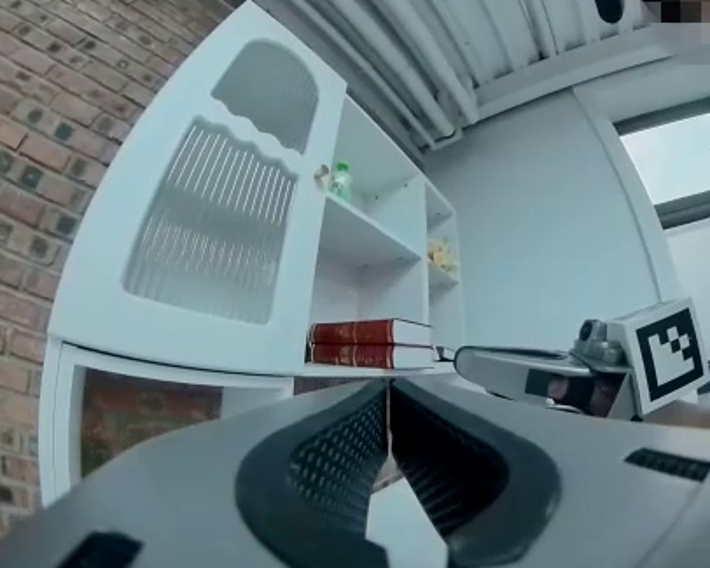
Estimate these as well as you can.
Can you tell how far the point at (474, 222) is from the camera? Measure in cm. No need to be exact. Estimated at 126 centimeters.
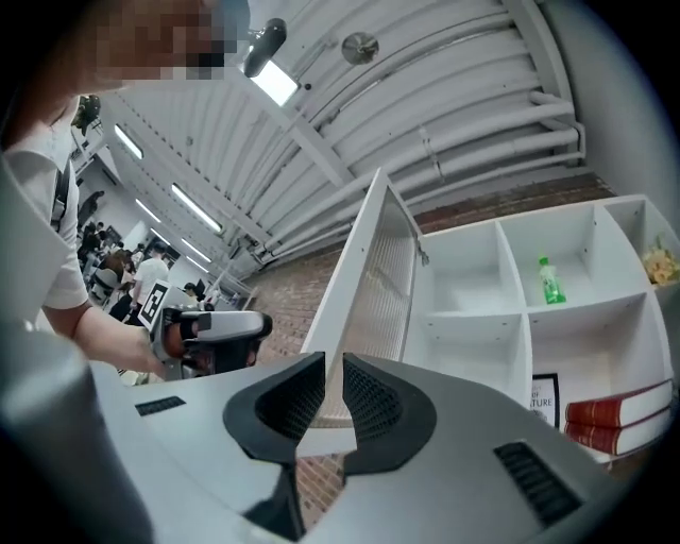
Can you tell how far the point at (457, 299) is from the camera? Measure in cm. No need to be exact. Estimated at 55 centimeters.
